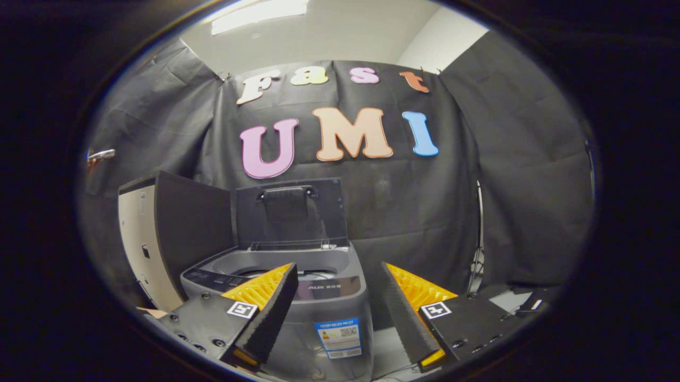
farther from camera: pixel (307, 231) or pixel (403, 147)?
pixel (403, 147)
farther from camera: pixel (253, 265) or pixel (206, 236)?
pixel (253, 265)
farther from camera: pixel (320, 217) or pixel (456, 85)?
pixel (456, 85)
Estimate depth: pixel (298, 219).
0.470 metres
What distance is there between pixel (403, 147) and pixel (307, 231)?
0.571 metres
Kindly provide the distance between pixel (320, 217) and pixel (253, 265).
0.254 metres
What's the as-the-crow-flies distance from pixel (456, 85) to pixel (206, 236)?
1.544 metres
